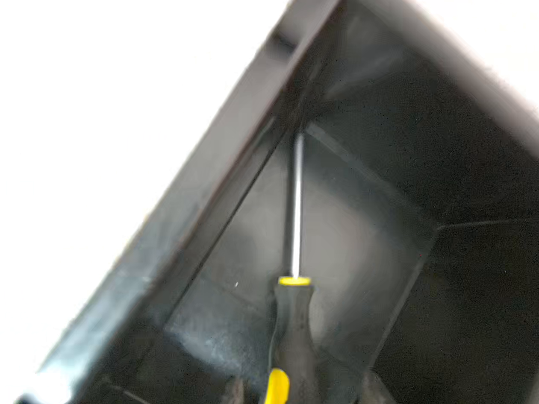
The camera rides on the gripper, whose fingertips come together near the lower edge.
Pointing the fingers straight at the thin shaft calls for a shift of 0.3 inches to the left and 2.4 inches up.
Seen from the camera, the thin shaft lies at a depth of 5.8 inches.
